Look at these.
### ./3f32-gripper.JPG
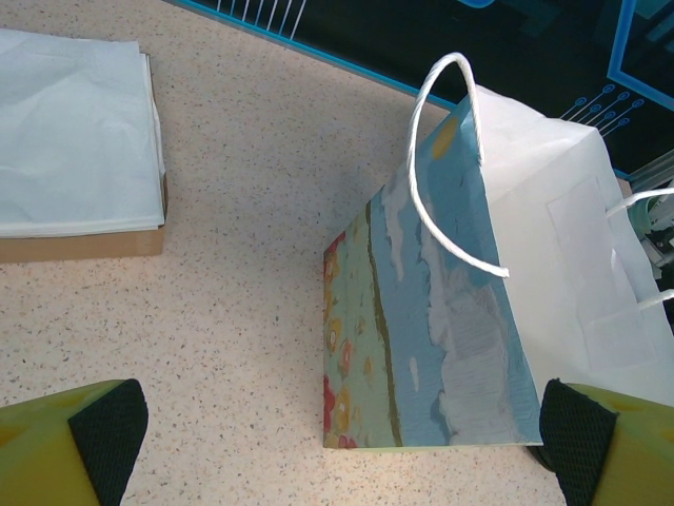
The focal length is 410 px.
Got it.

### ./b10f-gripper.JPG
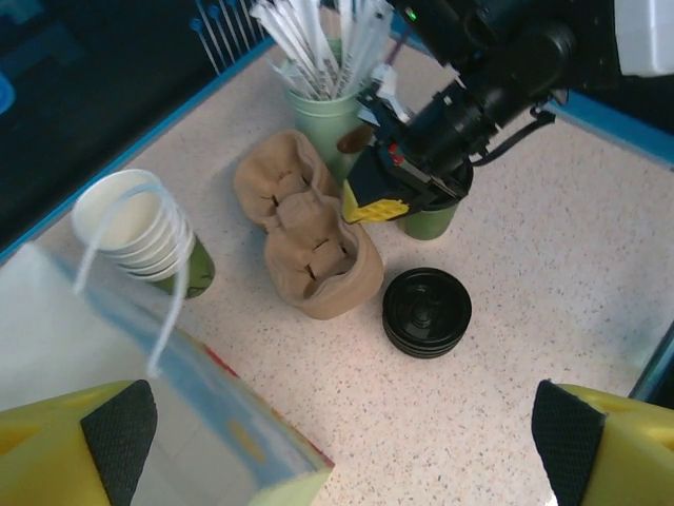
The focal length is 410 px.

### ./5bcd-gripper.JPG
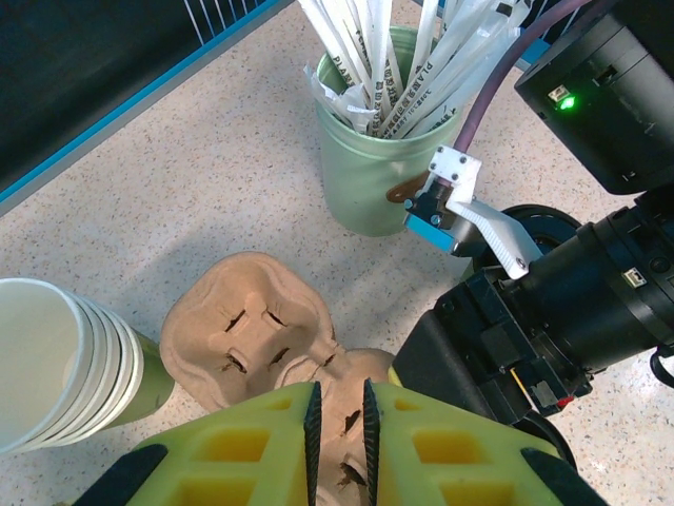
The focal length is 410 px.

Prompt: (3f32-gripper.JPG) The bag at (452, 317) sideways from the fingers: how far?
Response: 2.5 inches to the right.

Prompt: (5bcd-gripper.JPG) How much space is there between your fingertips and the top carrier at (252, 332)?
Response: About 9.3 inches straight-line.

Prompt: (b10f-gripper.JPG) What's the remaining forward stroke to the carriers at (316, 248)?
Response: Roughly 13.5 inches.

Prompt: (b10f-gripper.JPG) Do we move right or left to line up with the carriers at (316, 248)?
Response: Left, as far as I can tell.

